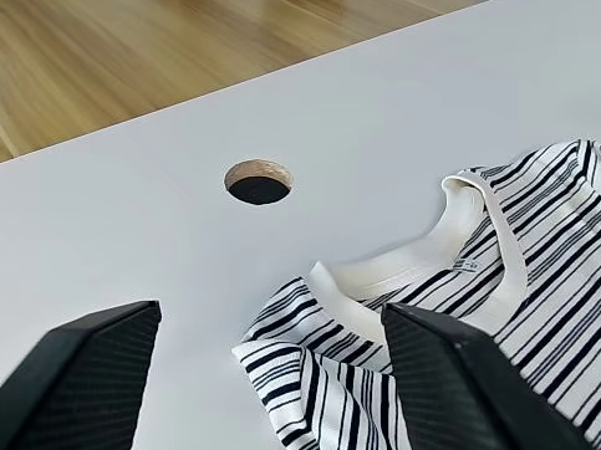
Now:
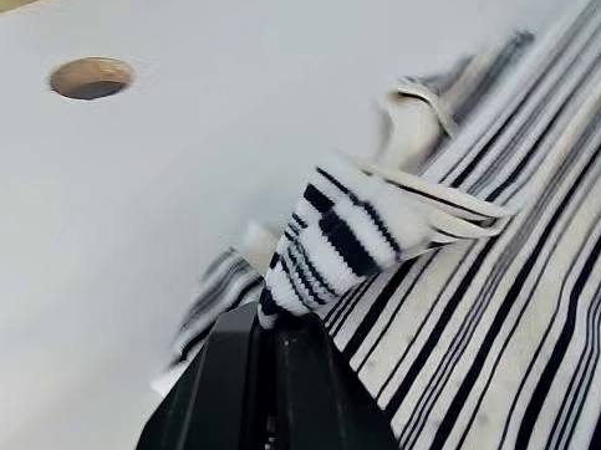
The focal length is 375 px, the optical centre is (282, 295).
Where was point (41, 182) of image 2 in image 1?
[215, 277]
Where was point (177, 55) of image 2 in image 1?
[324, 163]
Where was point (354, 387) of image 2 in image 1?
on the gripper
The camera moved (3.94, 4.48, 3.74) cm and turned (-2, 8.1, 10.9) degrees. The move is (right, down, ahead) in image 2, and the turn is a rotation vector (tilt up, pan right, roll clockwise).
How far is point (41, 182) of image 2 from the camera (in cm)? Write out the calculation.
Match in image 1: (215, 277)
Lens distortion: small
Without the rotation = (215, 277) rotated by (2, -8.1, -10.9) degrees = (155, 282)
Disparity in x = 155 − 41 = 114 px
Pixels from centre = 155 − 282 = -127 px
Depth = (focal length × move right − pixels from centre × move ahead) ÷ disparity = (375 × 3.94 − (-127) × 3.74) ÷ 114 = (1477.5 − (-474.98)) ÷ 114 = 1952.48 ÷ 114 = 17.1 cm
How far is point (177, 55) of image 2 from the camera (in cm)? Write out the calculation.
Match in image 1: (324, 163)
Lens distortion: small
Without the rotation = (324, 163) rotated by (2, -8.1, -10.9) degrees = (244, 148)
Disparity in y = 148 − 55 = 93 px
Pixels from centre = 148 − 295 = -147 px
Depth = (focal length × move down − pixels from centre × move ahead) ÷ disparity = (375 × 4.48 − (-147) × 3.74) ÷ 93 = (1680 − (-549.78)) ÷ 93 = 2229.78 ÷ 93 = 24.0 cm
